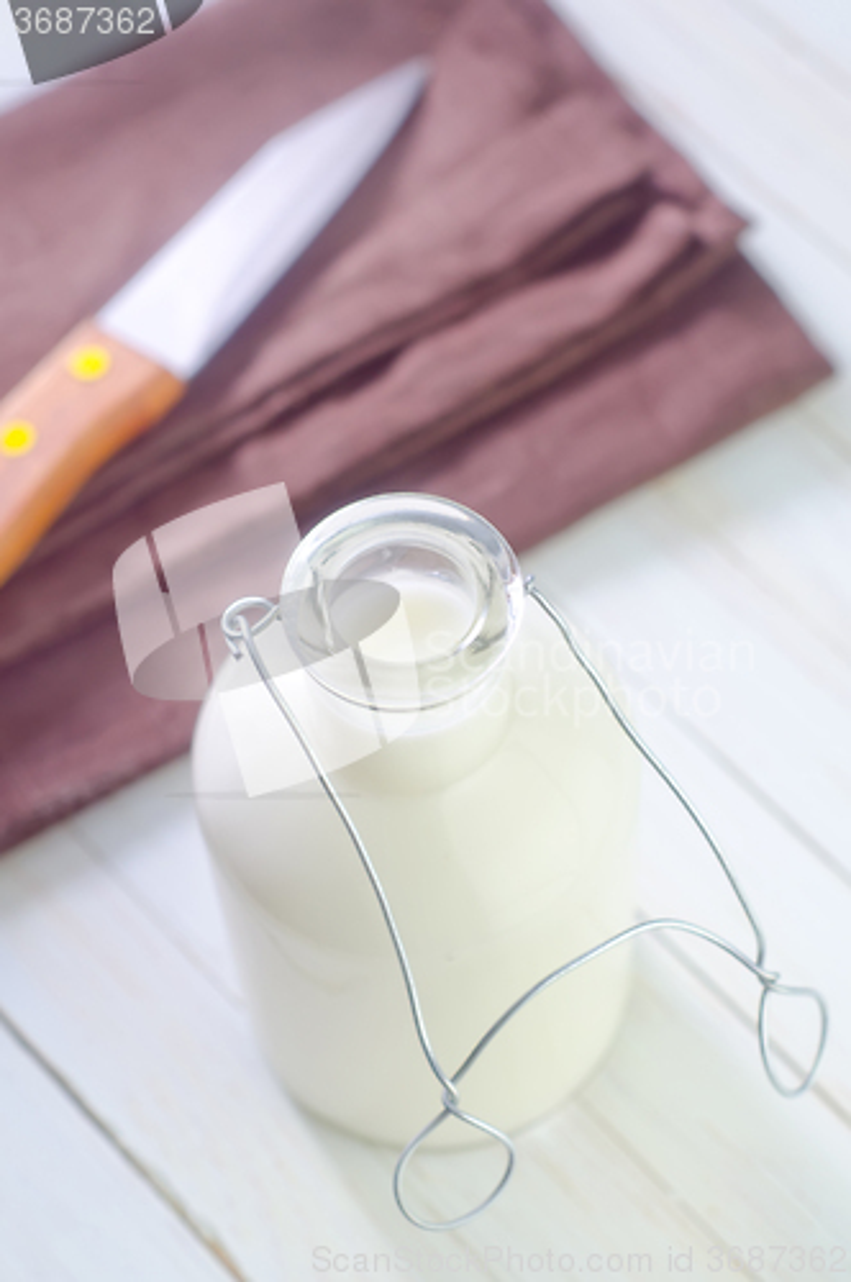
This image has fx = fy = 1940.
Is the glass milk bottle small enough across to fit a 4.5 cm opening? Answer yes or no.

no

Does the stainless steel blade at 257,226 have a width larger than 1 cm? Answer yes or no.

yes

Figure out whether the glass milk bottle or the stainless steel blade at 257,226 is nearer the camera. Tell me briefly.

That would be the glass milk bottle.

